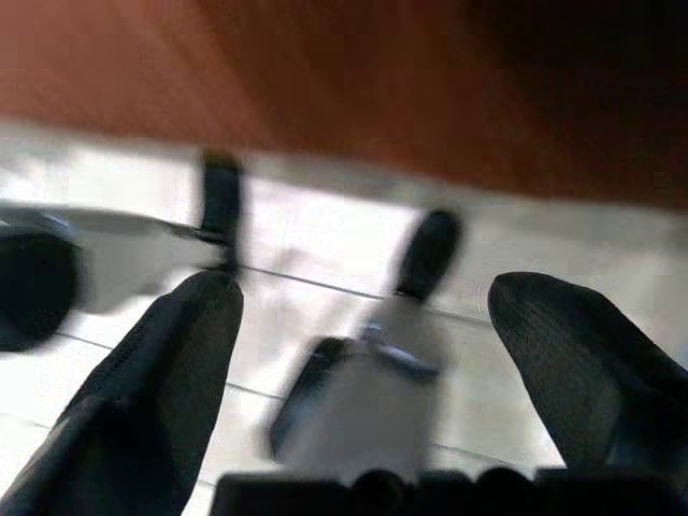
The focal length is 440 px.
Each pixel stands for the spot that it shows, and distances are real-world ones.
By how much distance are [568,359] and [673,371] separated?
14 mm

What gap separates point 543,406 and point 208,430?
0.212 ft

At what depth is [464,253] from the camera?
0.582 meters

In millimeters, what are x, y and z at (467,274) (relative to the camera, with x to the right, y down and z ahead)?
(168, 25, 585)

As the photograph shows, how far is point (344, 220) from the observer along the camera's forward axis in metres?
0.612

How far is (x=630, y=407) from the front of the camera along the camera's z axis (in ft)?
0.202

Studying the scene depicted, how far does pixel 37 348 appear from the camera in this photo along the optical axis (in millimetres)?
310

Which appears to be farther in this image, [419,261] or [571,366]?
[419,261]

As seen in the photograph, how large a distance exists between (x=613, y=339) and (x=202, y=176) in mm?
611

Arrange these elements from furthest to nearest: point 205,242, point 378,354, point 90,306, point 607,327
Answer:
point 205,242 > point 90,306 > point 378,354 > point 607,327

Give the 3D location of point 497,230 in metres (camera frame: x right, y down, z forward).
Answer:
(0.204, -0.034, 0.569)

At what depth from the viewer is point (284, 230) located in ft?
2.079

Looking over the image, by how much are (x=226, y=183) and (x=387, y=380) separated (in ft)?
1.441

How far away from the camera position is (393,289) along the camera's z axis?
58.2cm

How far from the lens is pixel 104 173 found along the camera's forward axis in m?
0.683

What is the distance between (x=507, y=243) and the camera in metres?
0.568

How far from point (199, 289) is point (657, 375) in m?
0.079

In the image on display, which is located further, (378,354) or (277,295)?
(277,295)

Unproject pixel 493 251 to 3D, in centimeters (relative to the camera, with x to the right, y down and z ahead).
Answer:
(20.1, -0.7, 57.3)

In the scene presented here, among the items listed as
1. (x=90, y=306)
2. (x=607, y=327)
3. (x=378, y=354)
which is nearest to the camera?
(x=607, y=327)

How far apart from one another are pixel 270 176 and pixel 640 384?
598 millimetres

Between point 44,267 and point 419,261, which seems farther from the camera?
point 419,261

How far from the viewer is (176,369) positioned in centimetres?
6.7
